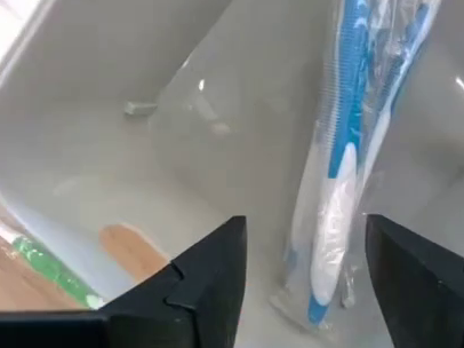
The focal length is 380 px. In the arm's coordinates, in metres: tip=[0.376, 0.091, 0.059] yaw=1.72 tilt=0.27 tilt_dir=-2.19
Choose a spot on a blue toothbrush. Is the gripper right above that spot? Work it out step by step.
Blue toothbrush: pixel (341, 152)
Spot straight below the gripper: (322, 211)
Gap right in the image ~ 0.006 m
Gap up in the image ~ 0.021 m
Image right, in the arm's axes = (cos(yaw), sin(yaw)) = (cos(1.72), sin(1.72)) = (-0.149, 0.989)
Image up, in the arm's axes = (-sin(yaw), cos(yaw)) = (-0.989, -0.149)
Move = gap right * image right + gap up * image up = 0.006 * (-0.149, 0.989) + 0.021 * (-0.989, -0.149) = (-0.022, 0.003) m
Goal = tip + move = (0.376, 0.091) + (-0.022, 0.003) = (0.354, 0.094) m
Length of the move = sqrt((-0.022)**2 + 0.003**2) = 0.022 m
Lined up (within 0.02 m)? 0.022 >= 0.02, so no
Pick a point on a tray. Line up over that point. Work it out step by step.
Tray: pixel (88, 105)
Spot straight below the gripper: (322, 211)
Gap right in the image ~ -0.082 m
Gap up in the image ~ 0.036 m
Image right, in the arm's axes = (cos(yaw), sin(yaw)) = (cos(1.72), sin(1.72)) = (-0.149, 0.989)
Image up, in the arm's axes = (-sin(yaw), cos(yaw)) = (-0.989, -0.149)
Move = gap right * image right + gap up * image up = -0.082 * (-0.149, 0.989) + 0.036 * (-0.989, -0.149) = (-0.023, -0.086) m
Goal = tip + move = (0.376, 0.091) + (-0.023, -0.086) = (0.353, 0.005) m
Length of the move = sqrt((-0.023)**2 + (-0.086)**2) = 0.089 m
Lined up before moving (within 0.02 m)? 0.089 >= 0.02, so no
